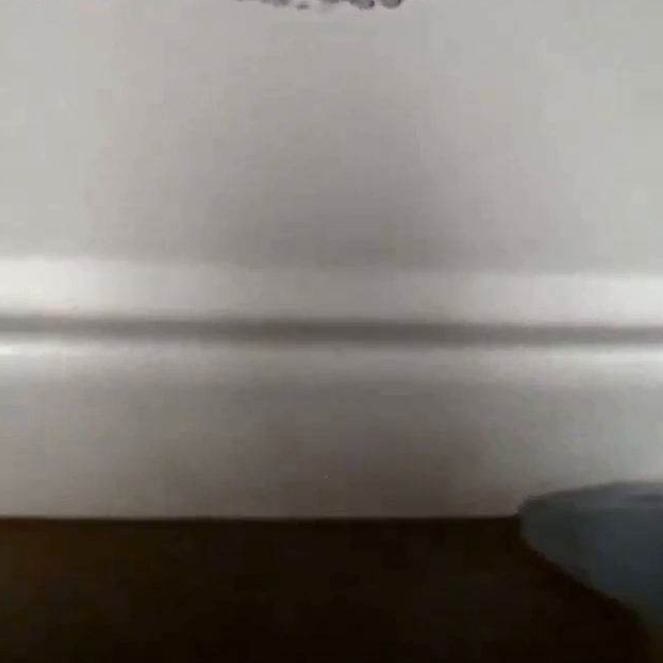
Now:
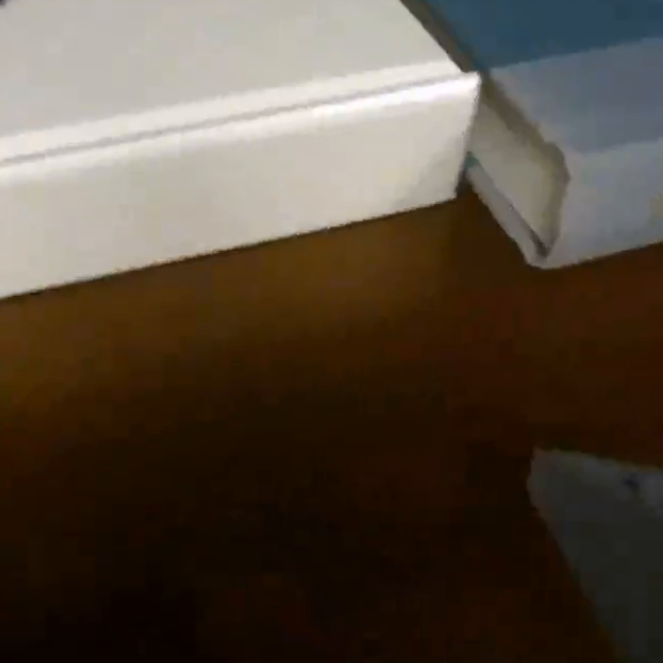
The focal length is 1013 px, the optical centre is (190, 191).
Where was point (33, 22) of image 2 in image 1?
[480, 38]
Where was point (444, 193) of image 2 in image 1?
out of view
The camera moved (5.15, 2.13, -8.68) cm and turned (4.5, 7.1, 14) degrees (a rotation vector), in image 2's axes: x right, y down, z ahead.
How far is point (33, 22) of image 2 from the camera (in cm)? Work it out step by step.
Same point in image 1: (480, 38)
Lens distortion: small
Corrected for the turn = (480, 38) rotated by (-4.5, -7.1, -14) degrees = (313, 73)
Disparity in x = 313 - 33 = 280 px
Pixels from centre = 313 - 190 = 123 px
Depth = (focal length * move right - pixels from centre * move ahead) / disparity = (1013 * 5.15 - 123 * (-8.68)) / 280 = (5216.95 - (-1067.64)) / 280 = 6284.59 / 280 = 22.4 cm
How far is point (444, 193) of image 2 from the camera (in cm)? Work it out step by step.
Same point in image 1: out of view, so can't triangulate
Depth ≈ 22.0 cm
